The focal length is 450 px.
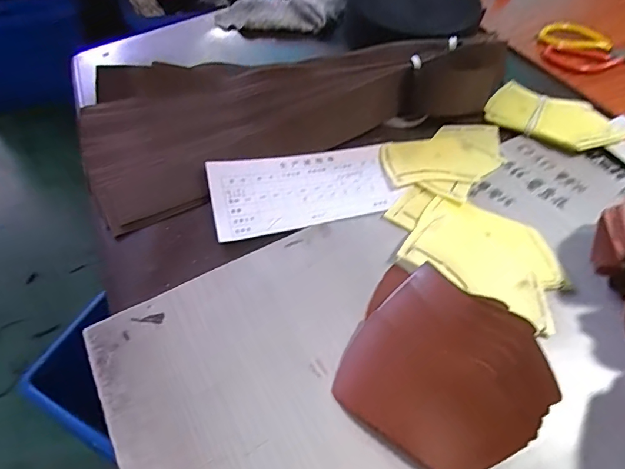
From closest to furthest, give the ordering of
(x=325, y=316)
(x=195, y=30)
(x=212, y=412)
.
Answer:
(x=212, y=412) → (x=325, y=316) → (x=195, y=30)

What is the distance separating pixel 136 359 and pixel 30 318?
118.5 centimetres

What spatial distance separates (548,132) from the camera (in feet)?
1.711

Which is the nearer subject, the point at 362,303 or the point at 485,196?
the point at 362,303

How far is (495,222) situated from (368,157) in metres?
0.150

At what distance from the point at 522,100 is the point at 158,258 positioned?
1.521ft

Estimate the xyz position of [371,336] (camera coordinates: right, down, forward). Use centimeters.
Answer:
(4.6, 8.1, 36.1)

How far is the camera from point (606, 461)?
0.327 meters

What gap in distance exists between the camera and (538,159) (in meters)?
0.509

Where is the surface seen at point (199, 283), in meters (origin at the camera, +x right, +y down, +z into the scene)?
(-0.100, 0.043, 0.401)

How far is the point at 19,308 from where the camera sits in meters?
1.353

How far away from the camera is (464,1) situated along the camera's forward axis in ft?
1.959

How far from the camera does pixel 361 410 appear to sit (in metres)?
0.339

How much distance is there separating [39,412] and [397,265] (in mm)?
1143

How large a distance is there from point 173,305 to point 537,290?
318 mm

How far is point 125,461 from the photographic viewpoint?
1.034ft

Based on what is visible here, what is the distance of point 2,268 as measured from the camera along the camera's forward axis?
144.3 centimetres

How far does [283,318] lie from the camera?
14.99 inches

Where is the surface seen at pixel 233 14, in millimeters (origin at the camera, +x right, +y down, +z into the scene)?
(-121, -335, 685)

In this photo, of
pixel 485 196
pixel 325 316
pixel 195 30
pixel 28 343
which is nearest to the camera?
pixel 325 316

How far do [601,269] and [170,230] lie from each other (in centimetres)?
39.7

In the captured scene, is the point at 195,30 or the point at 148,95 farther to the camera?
the point at 195,30

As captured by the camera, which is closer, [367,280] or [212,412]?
[212,412]
